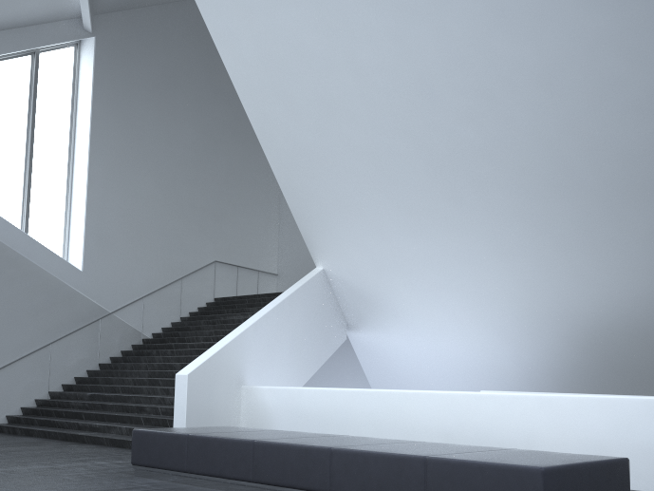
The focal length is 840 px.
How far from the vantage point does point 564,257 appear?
42.6ft

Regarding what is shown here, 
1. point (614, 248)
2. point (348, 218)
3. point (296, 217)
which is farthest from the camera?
point (296, 217)

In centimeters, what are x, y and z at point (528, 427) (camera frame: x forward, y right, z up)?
(1068, 260, -235)

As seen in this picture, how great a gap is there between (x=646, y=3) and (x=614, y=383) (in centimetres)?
775

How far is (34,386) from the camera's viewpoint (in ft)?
62.3

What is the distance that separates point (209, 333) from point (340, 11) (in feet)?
34.6

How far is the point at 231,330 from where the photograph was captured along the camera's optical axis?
65.7ft

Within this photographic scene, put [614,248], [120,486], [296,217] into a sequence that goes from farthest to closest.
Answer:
1. [296,217]
2. [614,248]
3. [120,486]

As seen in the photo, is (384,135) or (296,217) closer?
(384,135)

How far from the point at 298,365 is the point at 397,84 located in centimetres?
700

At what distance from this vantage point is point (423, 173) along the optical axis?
13.8 meters

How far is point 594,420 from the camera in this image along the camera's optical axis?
10.0 meters

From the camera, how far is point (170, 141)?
23629mm

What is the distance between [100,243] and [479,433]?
1272 centimetres

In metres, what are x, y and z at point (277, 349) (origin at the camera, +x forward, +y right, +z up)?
(16.42, -0.96, -2.04)

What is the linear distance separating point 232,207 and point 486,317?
473 inches

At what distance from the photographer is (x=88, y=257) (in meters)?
20.7

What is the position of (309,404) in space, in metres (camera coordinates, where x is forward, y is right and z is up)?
(13.64, -0.28, -2.59)

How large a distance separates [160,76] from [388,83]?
12278 mm

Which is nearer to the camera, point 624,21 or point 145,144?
point 624,21

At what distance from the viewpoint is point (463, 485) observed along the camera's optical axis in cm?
681

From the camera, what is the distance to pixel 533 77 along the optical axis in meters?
10.7

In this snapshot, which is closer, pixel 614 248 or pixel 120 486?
pixel 120 486
